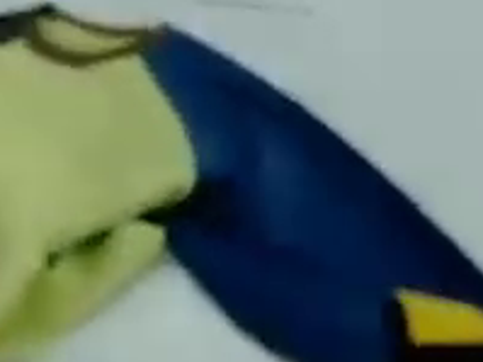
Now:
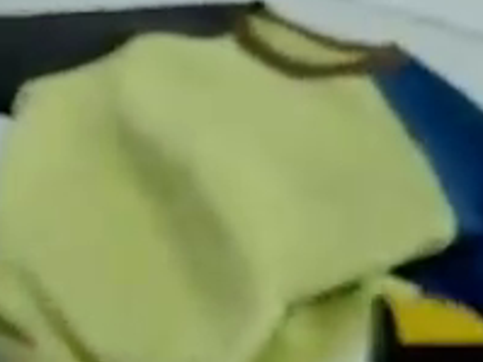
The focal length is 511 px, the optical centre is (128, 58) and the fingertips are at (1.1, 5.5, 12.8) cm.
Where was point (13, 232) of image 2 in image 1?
out of view
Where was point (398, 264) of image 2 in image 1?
[144, 211]
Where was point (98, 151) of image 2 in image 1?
out of view
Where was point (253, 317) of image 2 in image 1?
[9, 264]
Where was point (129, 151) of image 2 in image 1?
out of view
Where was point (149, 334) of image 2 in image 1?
out of view
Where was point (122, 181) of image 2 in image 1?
out of view
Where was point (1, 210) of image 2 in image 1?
out of view
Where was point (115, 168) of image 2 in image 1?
out of view
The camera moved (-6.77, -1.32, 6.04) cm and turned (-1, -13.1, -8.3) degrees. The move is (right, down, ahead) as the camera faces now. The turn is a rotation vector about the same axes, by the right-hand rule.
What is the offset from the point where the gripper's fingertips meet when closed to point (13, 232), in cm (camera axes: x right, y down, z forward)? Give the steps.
In image 1: out of view, so can't triangulate
Depth by eye ~ 22.4 cm
Right of the camera ~ -5.4 cm
Down from the camera ~ 8.1 cm
Offset = (right, down, depth) - fingertips = (-5.4, 8.1, 22.4) - (1.1, 5.5, 12.8) = (-6.5, 2.6, 9.6) cm
Would the fingertips close on that exact spot? no
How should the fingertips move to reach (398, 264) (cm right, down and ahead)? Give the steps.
In image 1: (144, 211)
Lens distortion: too large to triangulate
Depth by eye ~ 20.9 cm
Right of the camera ~ 13.1 cm
Down from the camera ~ 10.0 cm
Offset = (right, down, depth) - fingertips = (13.1, 10.0, 20.9) - (1.1, 5.5, 12.8) = (12.0, 4.5, 8.1) cm
Would the fingertips close on that exact spot? no
